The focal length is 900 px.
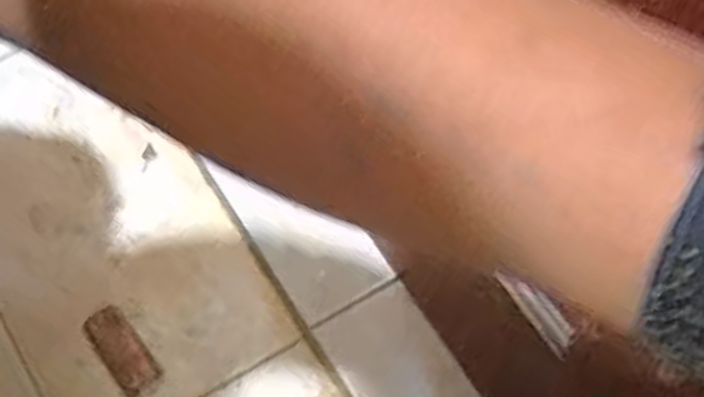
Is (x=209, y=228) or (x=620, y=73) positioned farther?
(x=209, y=228)

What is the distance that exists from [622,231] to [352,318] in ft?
2.00

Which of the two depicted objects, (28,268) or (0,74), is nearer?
(28,268)

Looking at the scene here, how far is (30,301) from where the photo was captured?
78.2cm

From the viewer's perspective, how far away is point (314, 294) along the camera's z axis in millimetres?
775

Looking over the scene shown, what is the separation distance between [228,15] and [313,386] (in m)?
0.58

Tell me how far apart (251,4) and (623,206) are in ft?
0.30

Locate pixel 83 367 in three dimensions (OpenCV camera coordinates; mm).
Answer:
(-231, 145, 758)

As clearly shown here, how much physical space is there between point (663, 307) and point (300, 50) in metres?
0.09

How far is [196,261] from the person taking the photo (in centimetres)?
80.1

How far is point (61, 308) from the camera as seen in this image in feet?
2.56

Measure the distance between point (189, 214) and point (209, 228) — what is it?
1.06 inches

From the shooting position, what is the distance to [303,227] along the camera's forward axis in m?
0.80

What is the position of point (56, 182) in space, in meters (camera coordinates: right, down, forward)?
(-0.274, -0.015, 0.827)

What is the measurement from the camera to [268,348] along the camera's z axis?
2.516 ft

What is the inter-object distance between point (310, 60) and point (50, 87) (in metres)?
0.75

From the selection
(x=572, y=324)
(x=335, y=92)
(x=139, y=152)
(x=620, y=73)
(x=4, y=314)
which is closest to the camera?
(x=620, y=73)

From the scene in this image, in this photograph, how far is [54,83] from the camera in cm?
88.5

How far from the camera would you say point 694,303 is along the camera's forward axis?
0.519ft

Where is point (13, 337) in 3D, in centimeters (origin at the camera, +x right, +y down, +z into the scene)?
(-29.4, 12.0, 76.3)

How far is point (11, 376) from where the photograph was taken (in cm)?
74.5

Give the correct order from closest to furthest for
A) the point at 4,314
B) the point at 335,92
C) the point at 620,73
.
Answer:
the point at 620,73, the point at 335,92, the point at 4,314

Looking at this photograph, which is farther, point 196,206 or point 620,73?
point 196,206
